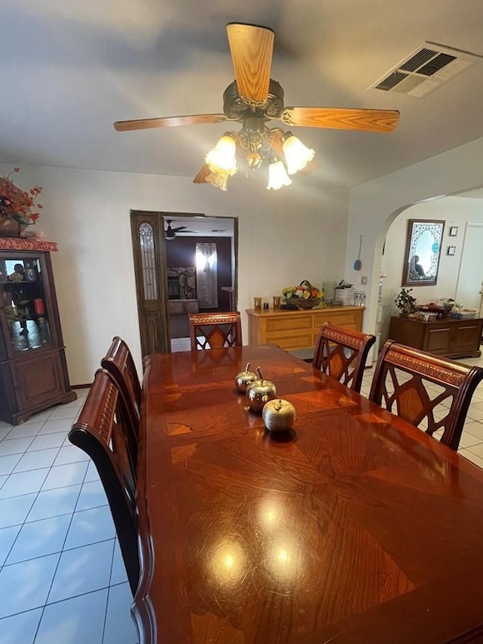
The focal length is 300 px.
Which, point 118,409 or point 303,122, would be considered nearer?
point 118,409

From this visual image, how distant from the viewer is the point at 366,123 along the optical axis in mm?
1373

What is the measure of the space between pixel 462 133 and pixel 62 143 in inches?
130

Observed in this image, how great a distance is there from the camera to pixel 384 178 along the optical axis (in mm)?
3657

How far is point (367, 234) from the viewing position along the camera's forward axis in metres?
4.00

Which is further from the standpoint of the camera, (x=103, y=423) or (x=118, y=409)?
(x=118, y=409)

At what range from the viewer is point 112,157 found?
2.92 meters

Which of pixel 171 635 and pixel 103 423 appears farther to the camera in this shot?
pixel 103 423

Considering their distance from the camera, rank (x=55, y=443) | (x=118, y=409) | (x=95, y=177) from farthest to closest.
(x=95, y=177), (x=55, y=443), (x=118, y=409)

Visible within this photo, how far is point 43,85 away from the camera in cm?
177

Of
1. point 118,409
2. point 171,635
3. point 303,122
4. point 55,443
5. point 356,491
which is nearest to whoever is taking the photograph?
point 171,635

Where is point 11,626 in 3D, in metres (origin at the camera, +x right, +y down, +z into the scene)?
(-0.96, 1.27, 1.20)

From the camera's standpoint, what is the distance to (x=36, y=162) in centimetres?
302

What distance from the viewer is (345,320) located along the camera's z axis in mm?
4070

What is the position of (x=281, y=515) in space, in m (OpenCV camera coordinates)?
(0.11, 0.51, 0.77)

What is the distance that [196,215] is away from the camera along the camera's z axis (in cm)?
366

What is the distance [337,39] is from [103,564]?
2.74m

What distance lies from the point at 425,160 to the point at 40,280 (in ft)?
13.2

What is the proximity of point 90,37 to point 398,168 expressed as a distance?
3141mm

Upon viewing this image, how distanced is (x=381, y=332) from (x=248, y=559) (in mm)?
4776

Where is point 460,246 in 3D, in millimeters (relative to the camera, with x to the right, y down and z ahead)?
(3595, -1232, 5051)

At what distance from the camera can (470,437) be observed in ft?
8.22

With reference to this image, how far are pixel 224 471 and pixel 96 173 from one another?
3488mm
